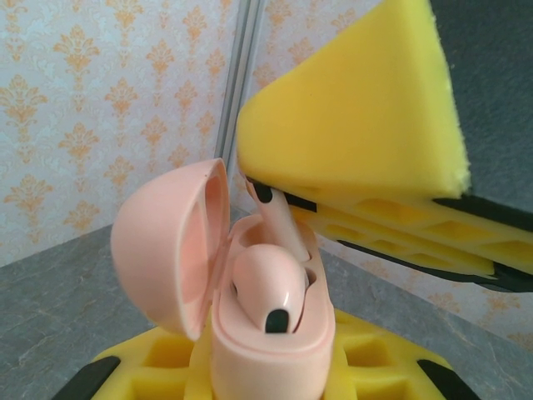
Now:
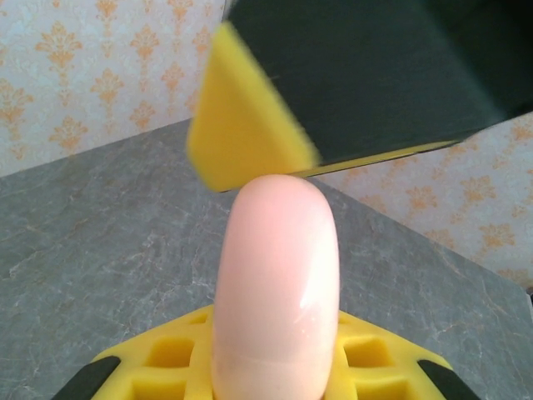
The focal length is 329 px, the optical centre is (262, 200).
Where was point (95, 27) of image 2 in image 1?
[110, 123]
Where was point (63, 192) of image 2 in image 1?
[74, 273]
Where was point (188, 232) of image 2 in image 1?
hidden
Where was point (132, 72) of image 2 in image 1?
[141, 156]
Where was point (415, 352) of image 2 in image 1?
on the gripper
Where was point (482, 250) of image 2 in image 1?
[488, 313]
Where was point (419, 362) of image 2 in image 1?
on the gripper
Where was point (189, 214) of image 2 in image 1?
hidden
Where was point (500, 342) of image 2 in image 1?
out of view
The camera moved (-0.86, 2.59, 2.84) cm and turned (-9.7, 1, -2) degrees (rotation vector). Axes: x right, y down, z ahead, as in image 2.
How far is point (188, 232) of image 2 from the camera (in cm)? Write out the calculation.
Match in image 1: hidden, so can't triangulate
Depth: about 43.8 cm
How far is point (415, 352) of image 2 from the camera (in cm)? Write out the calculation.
Match in image 1: it moves with the camera, so can't triangulate
Depth: about 6.2 cm
